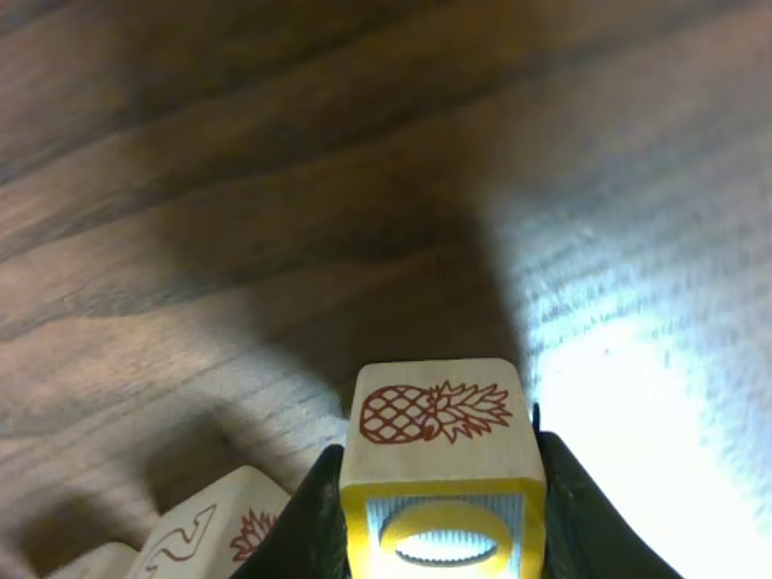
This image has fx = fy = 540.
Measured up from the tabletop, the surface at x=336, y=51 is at 0mm.
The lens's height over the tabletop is 85mm.
